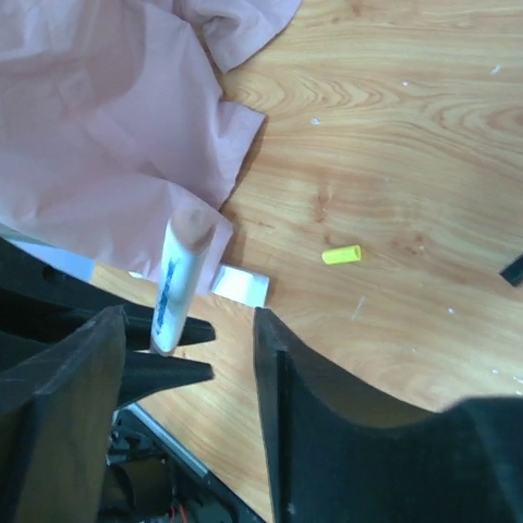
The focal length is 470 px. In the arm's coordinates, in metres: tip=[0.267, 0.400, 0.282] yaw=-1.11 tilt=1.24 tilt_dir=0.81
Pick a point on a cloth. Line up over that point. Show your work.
Cloth: at (39, 102)
Going straight down, the gripper lands at: (455, 346)
Error right in the picture ~ -0.277 m
Error up in the picture ~ 0.225 m
Picture right, in the arm's axes = (cos(yaw), sin(yaw)) = (cos(-1.11), sin(-1.11)) = (0.445, -0.896)
Picture up, in the arm's axes = (-sin(yaw), cos(yaw)) = (0.896, 0.445)
Move = error right * picture right + error up * picture up = -0.277 * (0.445, -0.896) + 0.225 * (0.896, 0.445) = (0.078, 0.348) m
Goal = tip + move = (0.267, 0.400) + (0.078, 0.348) = (0.345, 0.748) m
Length of the move = sqrt(0.078**2 + 0.348**2) = 0.357 m
Lined up to begin with (within 0.02 m)? 0.357 >= 0.02, so no
